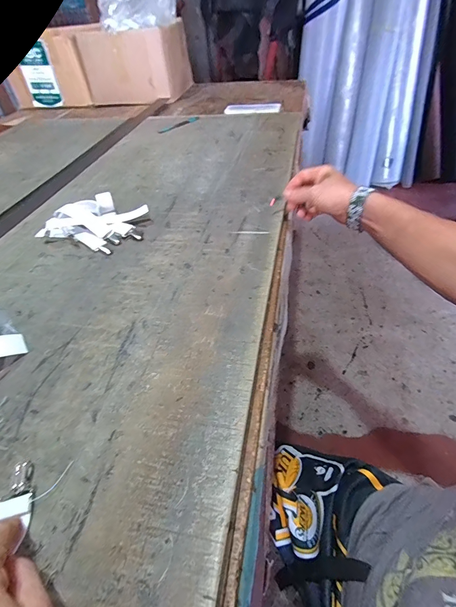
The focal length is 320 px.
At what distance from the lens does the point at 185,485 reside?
26.1 centimetres

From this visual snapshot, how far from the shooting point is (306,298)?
5.153ft

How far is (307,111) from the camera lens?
1.413m

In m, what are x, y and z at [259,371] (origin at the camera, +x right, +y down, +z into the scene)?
(0.036, 0.078, 0.358)

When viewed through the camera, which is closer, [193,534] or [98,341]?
[193,534]

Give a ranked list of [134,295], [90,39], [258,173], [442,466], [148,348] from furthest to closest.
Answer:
[90,39] > [442,466] > [258,173] > [134,295] > [148,348]

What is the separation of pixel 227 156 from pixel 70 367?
24.85 inches

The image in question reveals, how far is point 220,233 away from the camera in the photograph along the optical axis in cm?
53.8

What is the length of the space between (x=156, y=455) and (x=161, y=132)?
3.155ft

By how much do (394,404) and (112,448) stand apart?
1.146 metres

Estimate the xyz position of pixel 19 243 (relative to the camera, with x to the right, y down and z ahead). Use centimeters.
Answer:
(-37.3, -10.7, 56.6)

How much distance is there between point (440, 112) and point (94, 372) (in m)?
2.607

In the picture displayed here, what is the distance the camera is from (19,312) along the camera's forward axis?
1.419 feet

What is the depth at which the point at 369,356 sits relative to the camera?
1.302 meters

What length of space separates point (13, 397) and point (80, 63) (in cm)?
139.5

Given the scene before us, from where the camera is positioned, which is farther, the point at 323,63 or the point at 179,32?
the point at 323,63

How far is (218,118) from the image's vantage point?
1.000 metres

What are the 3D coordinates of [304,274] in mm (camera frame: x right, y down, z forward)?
(408, -155, 1694)

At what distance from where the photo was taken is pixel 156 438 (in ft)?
0.954

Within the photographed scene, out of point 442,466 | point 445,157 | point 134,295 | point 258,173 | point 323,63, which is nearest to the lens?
point 134,295

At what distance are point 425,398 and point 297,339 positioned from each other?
514 millimetres

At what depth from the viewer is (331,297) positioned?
5.138ft

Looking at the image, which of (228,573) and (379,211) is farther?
(379,211)
